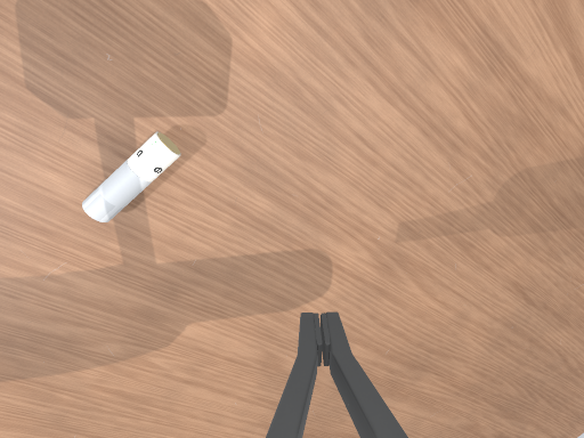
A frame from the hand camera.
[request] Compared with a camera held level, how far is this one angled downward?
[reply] 63 deg.
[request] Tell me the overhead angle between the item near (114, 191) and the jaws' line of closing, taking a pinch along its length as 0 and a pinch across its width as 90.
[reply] 38 deg.
